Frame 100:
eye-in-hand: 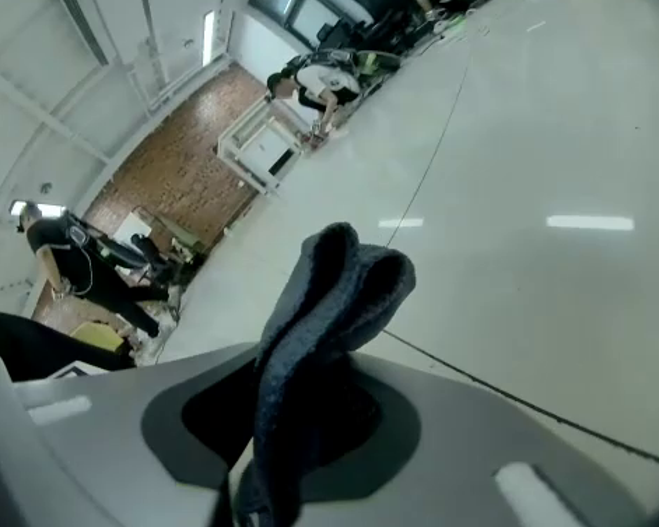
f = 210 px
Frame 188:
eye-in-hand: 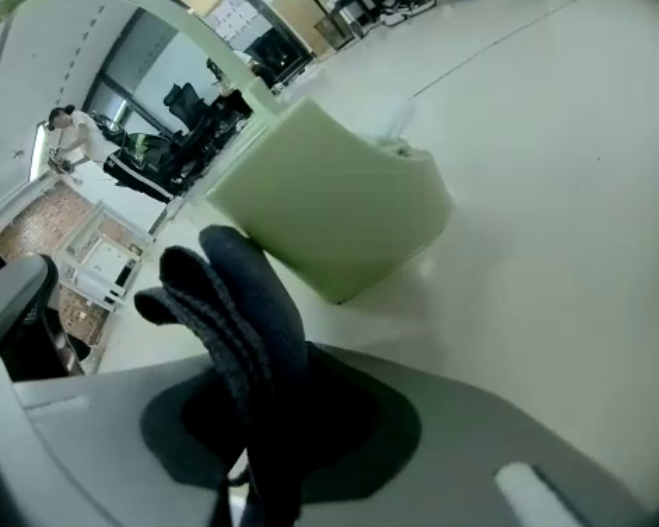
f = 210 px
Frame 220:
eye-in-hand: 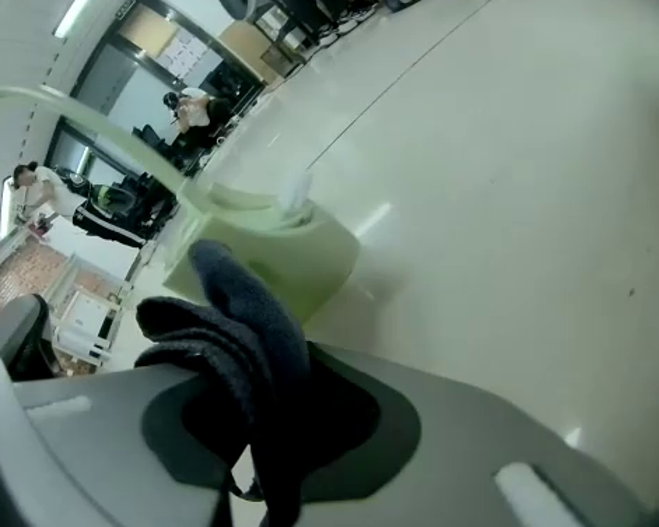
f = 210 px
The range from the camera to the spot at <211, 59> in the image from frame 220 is 1.9 metres.
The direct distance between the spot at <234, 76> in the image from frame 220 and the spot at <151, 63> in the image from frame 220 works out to 1.3 metres.
